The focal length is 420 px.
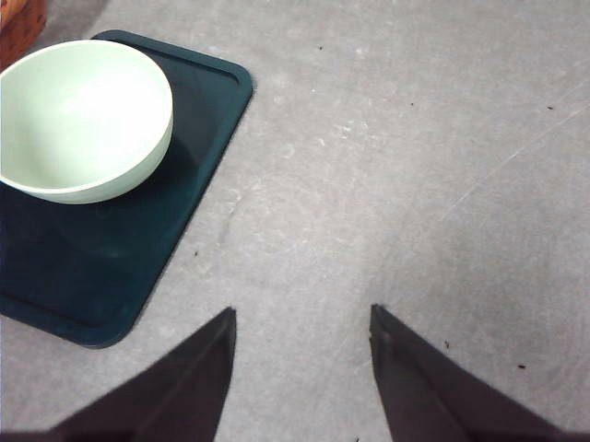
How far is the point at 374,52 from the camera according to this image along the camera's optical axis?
418mm

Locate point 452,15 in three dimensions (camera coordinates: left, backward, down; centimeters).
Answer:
(-15.9, -44.7, -21.9)

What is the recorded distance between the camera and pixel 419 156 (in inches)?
14.49

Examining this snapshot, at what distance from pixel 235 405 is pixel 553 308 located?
24.2cm

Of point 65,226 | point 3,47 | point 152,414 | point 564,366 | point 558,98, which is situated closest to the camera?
point 152,414

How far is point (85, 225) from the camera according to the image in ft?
1.056

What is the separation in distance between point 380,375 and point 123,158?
0.298m

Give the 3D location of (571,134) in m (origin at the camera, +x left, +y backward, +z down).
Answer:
(-0.247, -0.386, -0.078)

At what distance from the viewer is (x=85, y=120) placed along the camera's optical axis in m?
0.344

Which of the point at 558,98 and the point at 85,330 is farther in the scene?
the point at 558,98

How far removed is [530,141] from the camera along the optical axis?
38.1cm

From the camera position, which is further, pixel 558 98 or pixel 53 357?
pixel 558 98

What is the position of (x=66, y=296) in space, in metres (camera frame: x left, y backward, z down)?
(0.167, -0.297, 0.055)

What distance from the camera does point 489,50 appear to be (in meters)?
0.428

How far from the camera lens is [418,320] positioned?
30.6cm

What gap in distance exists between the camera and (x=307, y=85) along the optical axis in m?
0.396

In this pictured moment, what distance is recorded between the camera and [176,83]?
0.385 m

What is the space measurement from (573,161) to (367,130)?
0.185 m

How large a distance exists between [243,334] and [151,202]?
12.9 centimetres

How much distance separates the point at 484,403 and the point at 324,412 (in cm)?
22.4

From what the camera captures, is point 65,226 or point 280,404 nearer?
point 280,404

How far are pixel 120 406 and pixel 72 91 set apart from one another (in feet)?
1.093

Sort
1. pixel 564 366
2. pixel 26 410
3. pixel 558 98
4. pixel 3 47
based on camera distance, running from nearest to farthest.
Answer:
pixel 26 410, pixel 564 366, pixel 3 47, pixel 558 98
